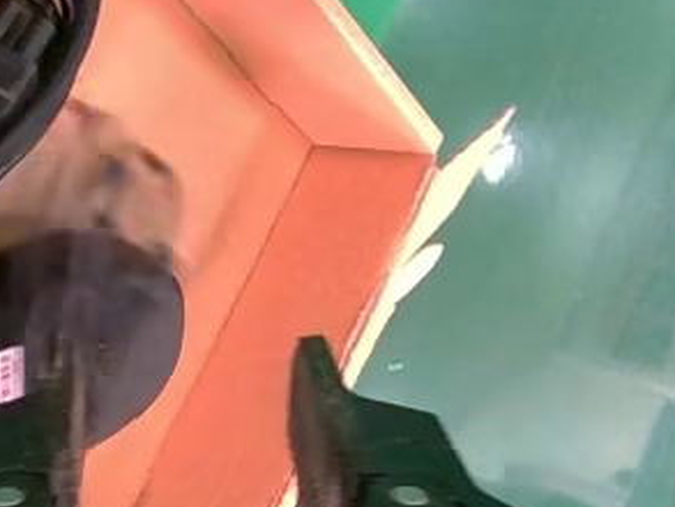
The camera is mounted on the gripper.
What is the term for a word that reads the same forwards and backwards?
Such a word is called a palindrome.
How far off is the point at (275, 277) from whoever took this picture, in mm? Number only.
357
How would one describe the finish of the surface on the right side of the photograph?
It is smooth and glossy, with a bright reflection of light.
Find the depth of the point at (491, 47). (in mm) Number only.
1531
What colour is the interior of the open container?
The interior of the container is orange.
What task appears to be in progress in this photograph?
Handling items in a box
Give the depth of the spot at (28, 351) relative to the camera. (in mm) Number only.
270
